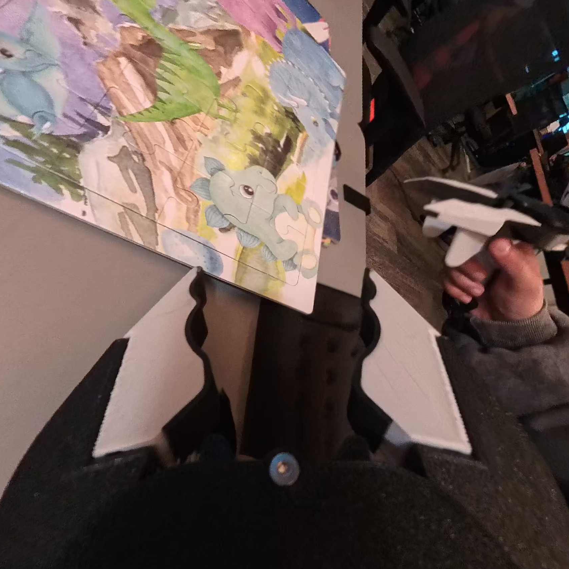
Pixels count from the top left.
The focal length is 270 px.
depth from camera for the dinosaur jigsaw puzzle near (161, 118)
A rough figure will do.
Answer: Roughly 171 millimeters.
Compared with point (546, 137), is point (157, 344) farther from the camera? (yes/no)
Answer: No
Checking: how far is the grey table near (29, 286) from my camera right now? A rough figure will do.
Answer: Close to 116 millimeters.
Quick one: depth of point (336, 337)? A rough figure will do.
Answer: 195 millimeters from the camera.
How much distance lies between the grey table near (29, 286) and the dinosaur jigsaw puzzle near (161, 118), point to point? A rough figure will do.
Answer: approx 120 millimeters
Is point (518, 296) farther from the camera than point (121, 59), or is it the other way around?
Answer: Point (518, 296) is more distant.
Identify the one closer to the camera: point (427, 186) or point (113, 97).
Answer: Point (113, 97), it seems.
